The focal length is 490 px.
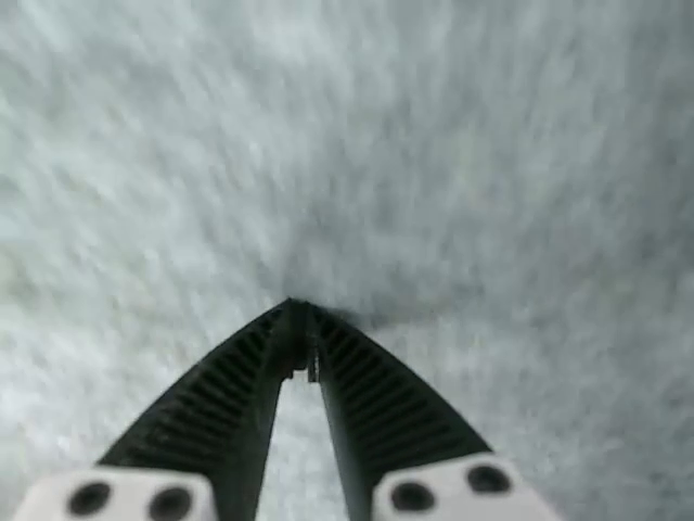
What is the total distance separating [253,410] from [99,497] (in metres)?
0.029

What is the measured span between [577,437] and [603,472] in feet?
0.085

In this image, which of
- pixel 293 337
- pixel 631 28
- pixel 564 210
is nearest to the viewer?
pixel 631 28

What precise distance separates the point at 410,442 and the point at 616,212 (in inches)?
2.23

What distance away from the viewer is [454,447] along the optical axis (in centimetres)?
8.6

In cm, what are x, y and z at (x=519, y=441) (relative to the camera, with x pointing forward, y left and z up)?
(15.0, -5.4, -5.7)

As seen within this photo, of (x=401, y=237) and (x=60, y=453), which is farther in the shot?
(x=60, y=453)

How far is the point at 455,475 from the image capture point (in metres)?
0.077

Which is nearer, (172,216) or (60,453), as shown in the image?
(172,216)

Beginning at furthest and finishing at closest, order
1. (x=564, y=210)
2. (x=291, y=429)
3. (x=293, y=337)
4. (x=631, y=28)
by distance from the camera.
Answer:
(x=291, y=429) > (x=293, y=337) > (x=564, y=210) > (x=631, y=28)

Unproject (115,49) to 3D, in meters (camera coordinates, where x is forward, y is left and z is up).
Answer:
(0.083, 0.038, 0.034)

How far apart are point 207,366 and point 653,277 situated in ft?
0.308

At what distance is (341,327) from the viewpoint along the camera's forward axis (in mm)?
117

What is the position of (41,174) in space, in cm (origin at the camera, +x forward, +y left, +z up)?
(10.0, 6.1, 1.6)

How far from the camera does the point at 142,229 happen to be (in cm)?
10.8

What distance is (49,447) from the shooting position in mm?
184

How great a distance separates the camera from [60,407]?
0.540 feet

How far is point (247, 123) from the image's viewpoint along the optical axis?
89 millimetres

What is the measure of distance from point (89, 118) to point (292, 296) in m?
0.056

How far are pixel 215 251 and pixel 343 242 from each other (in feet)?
0.097

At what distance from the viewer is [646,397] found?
5.12 inches

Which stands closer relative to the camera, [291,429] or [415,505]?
[415,505]

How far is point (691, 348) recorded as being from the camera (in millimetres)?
114
